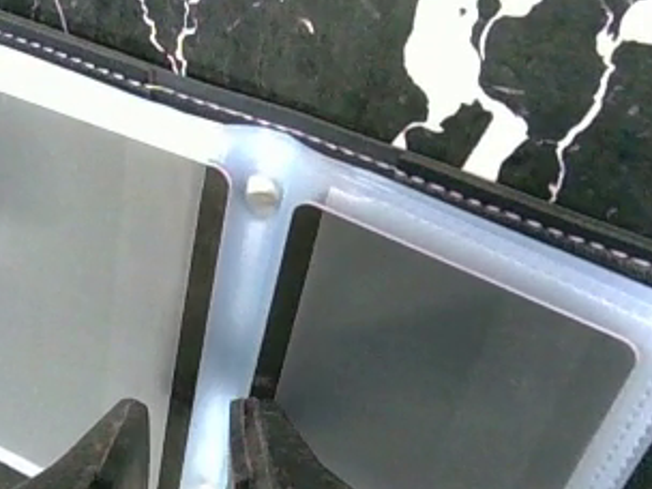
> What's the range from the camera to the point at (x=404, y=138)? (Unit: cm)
about 13.2cm
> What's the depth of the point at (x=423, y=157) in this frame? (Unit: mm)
about 130mm
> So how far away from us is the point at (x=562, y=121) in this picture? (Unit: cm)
about 12.1cm
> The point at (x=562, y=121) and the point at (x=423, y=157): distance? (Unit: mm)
about 20mm
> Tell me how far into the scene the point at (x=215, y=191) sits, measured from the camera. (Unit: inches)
about 5.4in
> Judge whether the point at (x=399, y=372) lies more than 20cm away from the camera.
nope
